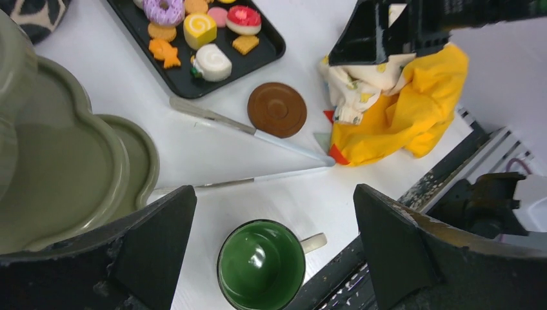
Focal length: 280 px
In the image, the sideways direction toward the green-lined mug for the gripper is left.
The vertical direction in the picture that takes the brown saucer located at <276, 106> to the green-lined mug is down.
